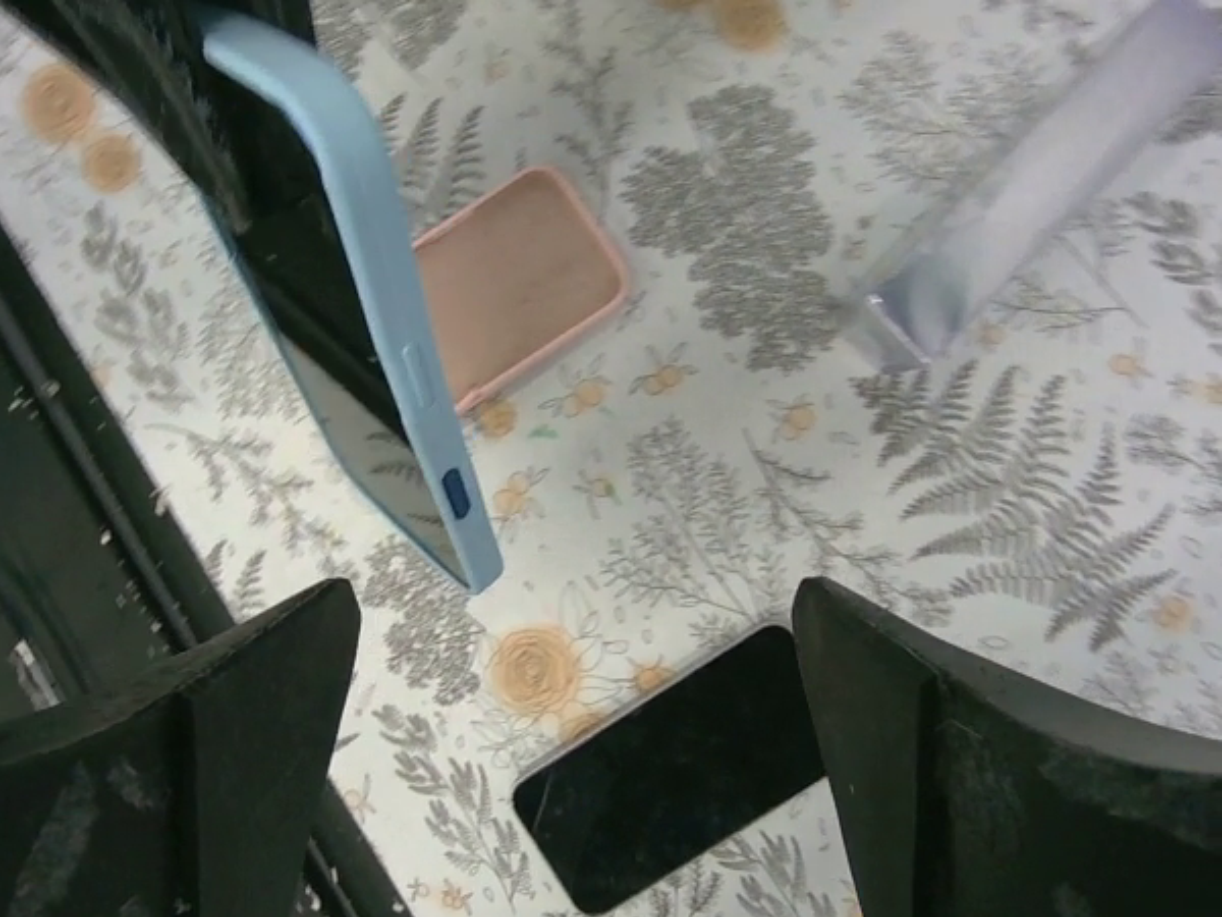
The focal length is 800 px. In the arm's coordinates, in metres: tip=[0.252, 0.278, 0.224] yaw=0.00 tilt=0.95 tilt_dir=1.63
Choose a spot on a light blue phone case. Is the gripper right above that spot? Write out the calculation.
Light blue phone case: at (288, 72)
Spot straight below the gripper: (615, 577)
Offset right in the image ~ -0.039 m
Offset up in the image ~ 0.084 m
Image right, in the arm's axes = (cos(yaw), sin(yaw)) = (cos(0.00), sin(0.00)) = (1.000, 0.000)
Image up, in the arm's axes = (-sin(yaw), cos(yaw)) = (0.000, 1.000)
Move = offset right * image right + offset up * image up = -0.039 * (1.000, 0.000) + 0.084 * (0.000, 1.000) = (-0.039, 0.084) m
Goal = tip + move = (0.252, 0.278) + (-0.039, 0.084) = (0.213, 0.362) m
Distance to move = sqrt((-0.039)**2 + 0.084**2) = 0.093 m
Lined up (within 0.02 m)? 0.093 >= 0.02, so no
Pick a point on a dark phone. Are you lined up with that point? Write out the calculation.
Dark phone: at (717, 748)
Spot straight below the gripper: (615, 577)
Offset right in the image ~ 0.044 m
Offset up in the image ~ -0.075 m
Image right, in the arm's axes = (cos(yaw), sin(yaw)) = (cos(0.00), sin(0.00)) = (1.000, 0.000)
Image up, in the arm's axes = (-sin(yaw), cos(yaw)) = (0.000, 1.000)
Move = offset right * image right + offset up * image up = 0.044 * (1.000, 0.000) + (-0.075) * (0.000, 1.000) = (0.044, -0.075) m
Goal = tip + move = (0.252, 0.278) + (0.044, -0.075) = (0.296, 0.203) m
Distance to move = sqrt(0.044**2 + (-0.075)**2) = 0.087 m
Lined up (within 0.02 m)? 0.087 >= 0.02, so no
